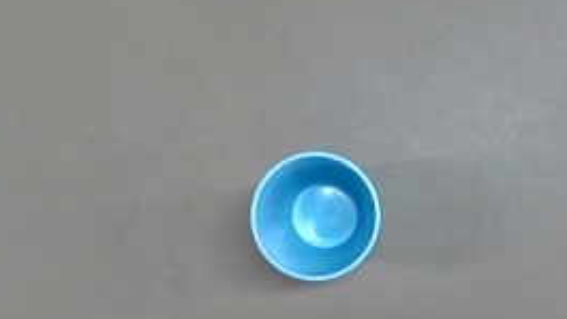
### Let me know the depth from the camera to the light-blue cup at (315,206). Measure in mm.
593 millimetres

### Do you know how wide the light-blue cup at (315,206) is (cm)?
8.7 centimetres

